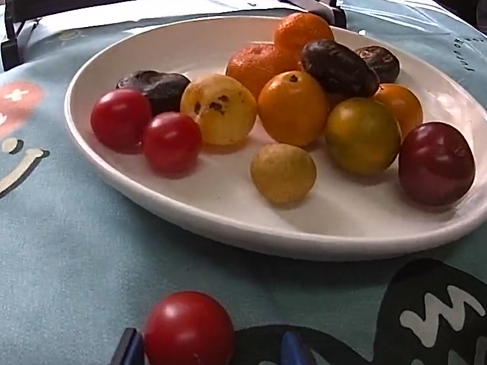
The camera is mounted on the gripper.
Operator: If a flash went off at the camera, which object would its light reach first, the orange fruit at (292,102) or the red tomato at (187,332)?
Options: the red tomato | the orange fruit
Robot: the red tomato
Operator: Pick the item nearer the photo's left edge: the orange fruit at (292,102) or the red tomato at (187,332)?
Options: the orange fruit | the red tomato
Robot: the red tomato
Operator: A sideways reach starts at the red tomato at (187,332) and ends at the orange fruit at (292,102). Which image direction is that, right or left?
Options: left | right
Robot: right
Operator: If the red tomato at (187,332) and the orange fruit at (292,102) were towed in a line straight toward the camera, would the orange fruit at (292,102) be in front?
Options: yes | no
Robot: no
